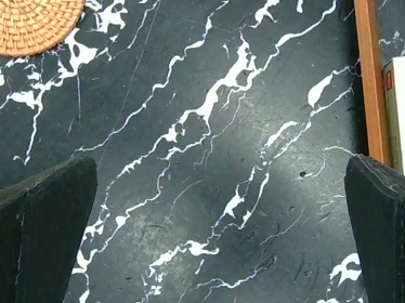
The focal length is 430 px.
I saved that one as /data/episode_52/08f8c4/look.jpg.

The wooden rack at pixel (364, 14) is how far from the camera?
The picture puts the wooden rack at pixel (364, 14) at a depth of 26.5 cm.

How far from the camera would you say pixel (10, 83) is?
The depth of pixel (10, 83) is 31.8 cm.

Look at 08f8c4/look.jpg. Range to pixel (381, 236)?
Pixel (381, 236) has a depth from the camera of 11.3 cm.

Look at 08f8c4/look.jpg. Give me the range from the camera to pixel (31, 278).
In camera coordinates, pixel (31, 278) has a depth of 10.7 cm.

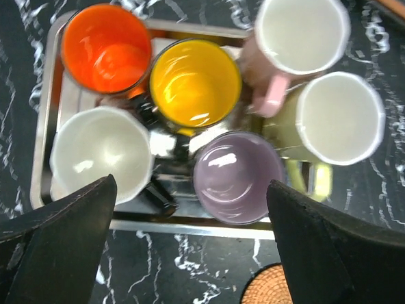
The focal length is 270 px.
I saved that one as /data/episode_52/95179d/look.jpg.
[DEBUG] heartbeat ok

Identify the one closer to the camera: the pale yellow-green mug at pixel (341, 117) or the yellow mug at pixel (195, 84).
The pale yellow-green mug at pixel (341, 117) and the yellow mug at pixel (195, 84) differ in depth, and the closer of them is the pale yellow-green mug.

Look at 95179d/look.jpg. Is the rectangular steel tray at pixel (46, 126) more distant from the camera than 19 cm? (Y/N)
Y.

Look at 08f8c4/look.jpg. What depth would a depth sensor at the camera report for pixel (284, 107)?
Pixel (284, 107) lies at roughly 29.8 cm from the camera.

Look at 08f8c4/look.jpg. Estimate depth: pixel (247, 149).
The z-distance from the camera to pixel (247, 149) is 30.0 cm.

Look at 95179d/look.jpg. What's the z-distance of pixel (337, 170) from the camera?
Pixel (337, 170) is at a depth of 35.6 cm.

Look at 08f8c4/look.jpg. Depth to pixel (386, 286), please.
Pixel (386, 286) sits 11.1 cm from the camera.

